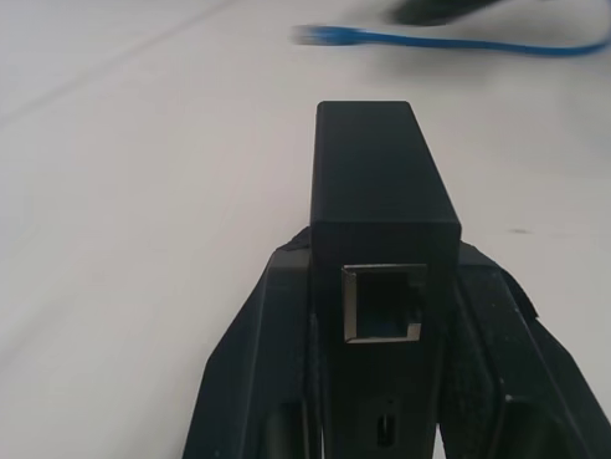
[request] The small black box at (378, 228) is how far from the camera, in cm? Return JSON.
[reply] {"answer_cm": 6.5}
[request] which is nearer, the spot at (368, 141) or the spot at (262, 332)
Return JSON.
[reply] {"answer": "spot at (262, 332)"}
[request] Give me the range from the camera to the spot at (255, 370). (in cm) Return JSON.
[reply] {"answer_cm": 6.2}
[request] Checking: how far is the spot at (422, 431) from my camera right now, in cm? Return JSON.
[reply] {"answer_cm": 8.0}
[request] What's the 3D distance the small black box at (378, 228) to the spot at (385, 132), in cm? Return JSON.
[reply] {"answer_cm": 3.2}
[request] Next, the distance between the spot at (262, 332) and the spot at (368, 141). (in cm) Return JSON.
[reply] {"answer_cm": 4.1}
[request] How far away from the viewer does the spot at (385, 132) sit, in cm? Return JSON.
[reply] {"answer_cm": 9.1}
[request] Tell me the distance between the camera and the spot at (422, 394). (in cm) Return JSON.
[reply] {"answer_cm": 7.6}
